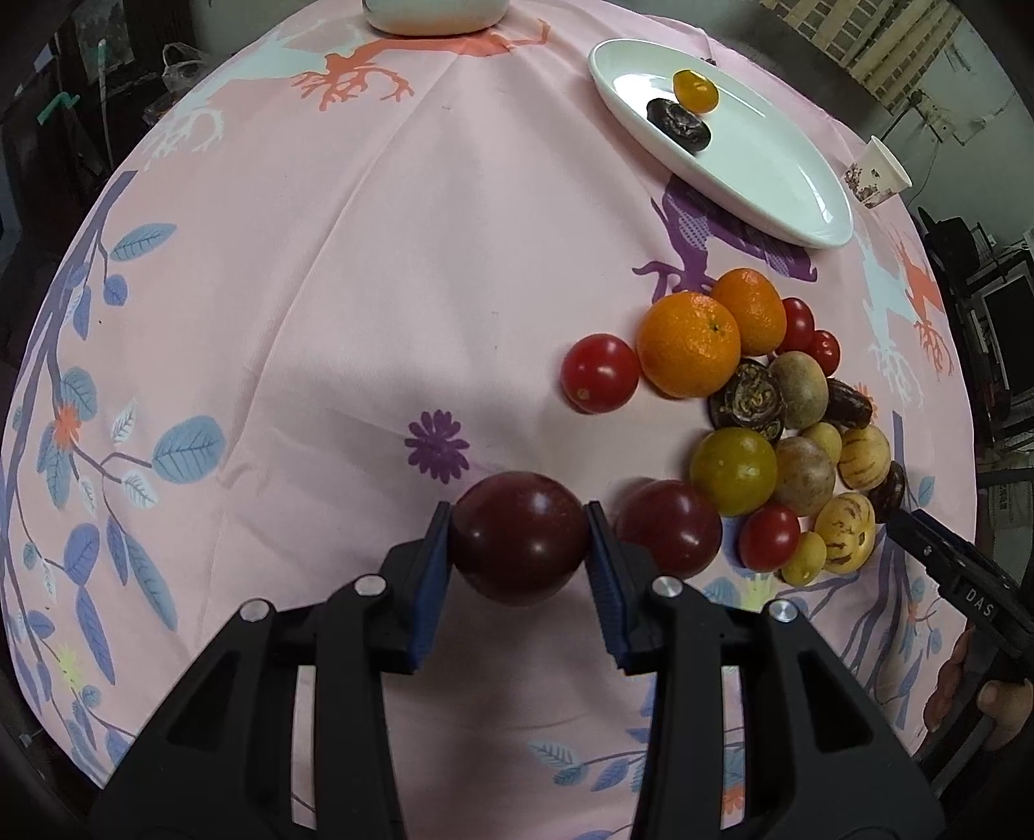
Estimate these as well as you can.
Question: Looking at the picture, what's the actual width of the dark red plum at pixel 522,547?
Answer: Roughly 3.9 cm.

Question: Which is closest to the camera between the dark red plum at pixel 522,547 and the green tomato at pixel 734,473?
Answer: The dark red plum.

Question: The dark red plum at pixel 522,547 is how far from the green tomato at pixel 734,473?
Answer: Roughly 9.2 cm.

